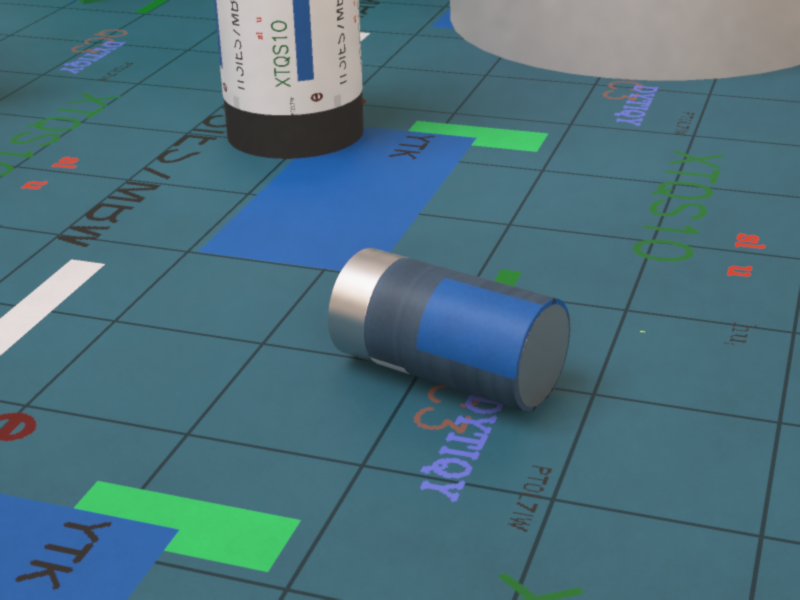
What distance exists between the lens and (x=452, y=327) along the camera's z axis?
0.962ft

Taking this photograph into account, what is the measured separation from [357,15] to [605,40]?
0.345 feet

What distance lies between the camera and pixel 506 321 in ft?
0.95

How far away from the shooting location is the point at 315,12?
413mm

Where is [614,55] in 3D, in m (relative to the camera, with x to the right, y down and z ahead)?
(0.078, -0.089, 0.489)

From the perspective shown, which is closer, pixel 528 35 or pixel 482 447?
pixel 482 447

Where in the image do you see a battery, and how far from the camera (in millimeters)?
[450, 327], 293 millimeters

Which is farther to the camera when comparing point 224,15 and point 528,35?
point 528,35

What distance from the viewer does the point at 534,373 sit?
294 mm

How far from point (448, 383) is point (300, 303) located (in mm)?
62

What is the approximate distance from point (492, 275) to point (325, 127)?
0.330 feet

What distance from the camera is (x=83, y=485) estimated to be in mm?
280

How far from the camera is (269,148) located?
43.3cm

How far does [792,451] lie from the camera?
284mm

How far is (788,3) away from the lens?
48.5 centimetres

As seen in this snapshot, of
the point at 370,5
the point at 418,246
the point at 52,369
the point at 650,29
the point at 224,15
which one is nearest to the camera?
the point at 52,369

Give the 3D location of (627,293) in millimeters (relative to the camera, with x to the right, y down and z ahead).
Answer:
(59, -2, 348)

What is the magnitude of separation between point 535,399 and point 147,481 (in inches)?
3.39
